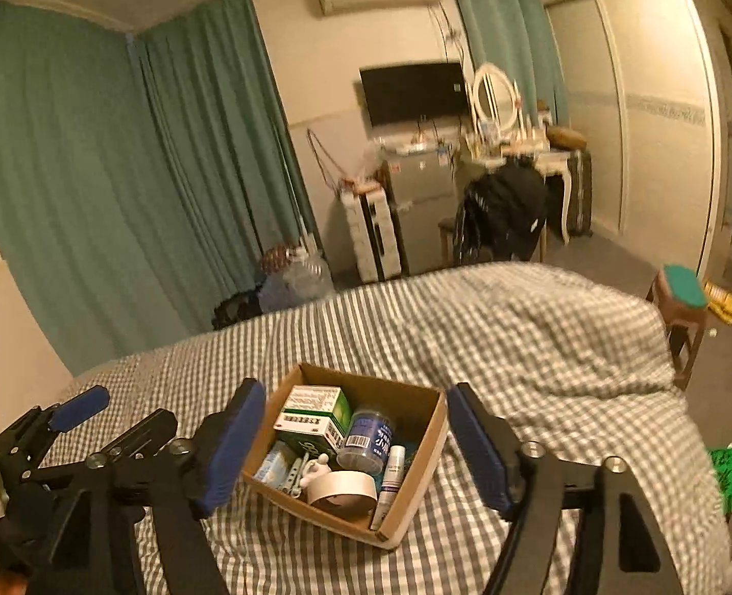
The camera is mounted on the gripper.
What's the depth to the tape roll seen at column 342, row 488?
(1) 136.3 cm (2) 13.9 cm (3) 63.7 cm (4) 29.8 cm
(4) 29.8 cm
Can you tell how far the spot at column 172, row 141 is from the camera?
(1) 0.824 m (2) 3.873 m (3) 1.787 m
(3) 1.787 m
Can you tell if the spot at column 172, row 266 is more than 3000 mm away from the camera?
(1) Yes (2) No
(2) No
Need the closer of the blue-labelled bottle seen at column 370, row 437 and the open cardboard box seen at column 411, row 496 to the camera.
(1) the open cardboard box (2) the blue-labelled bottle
(1) the open cardboard box
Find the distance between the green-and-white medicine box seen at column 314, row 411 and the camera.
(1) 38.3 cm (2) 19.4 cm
(1) 38.3 cm
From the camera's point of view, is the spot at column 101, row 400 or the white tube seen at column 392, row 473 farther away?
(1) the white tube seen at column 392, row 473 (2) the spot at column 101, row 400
(1) the white tube seen at column 392, row 473
